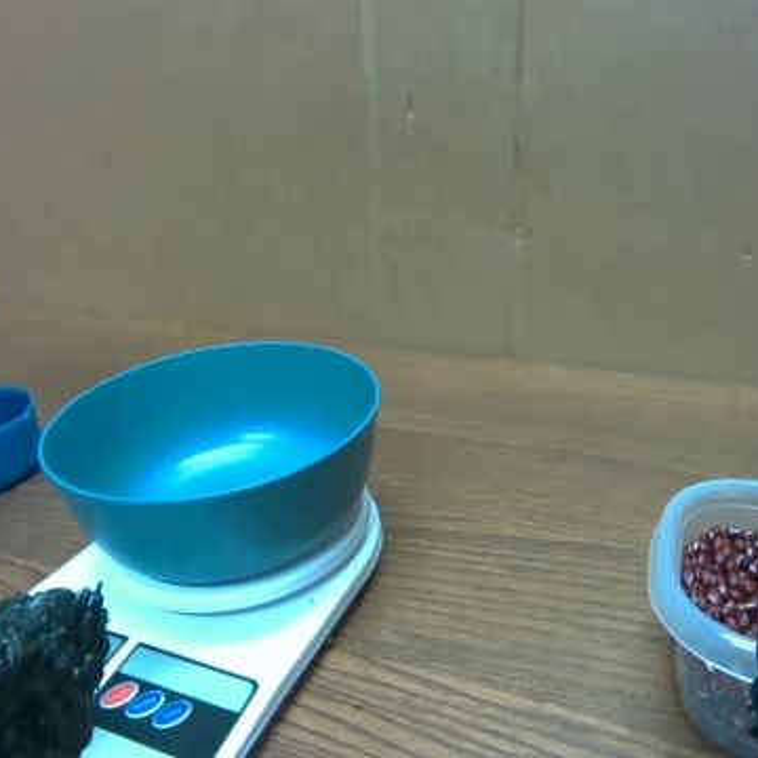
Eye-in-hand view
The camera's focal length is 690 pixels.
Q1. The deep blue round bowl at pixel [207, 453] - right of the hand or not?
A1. no

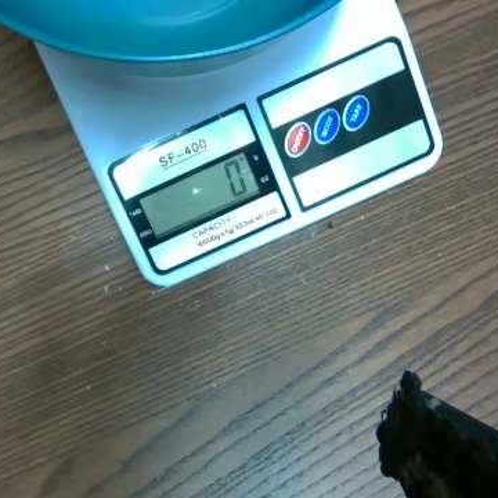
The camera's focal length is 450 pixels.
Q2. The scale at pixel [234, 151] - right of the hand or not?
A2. yes

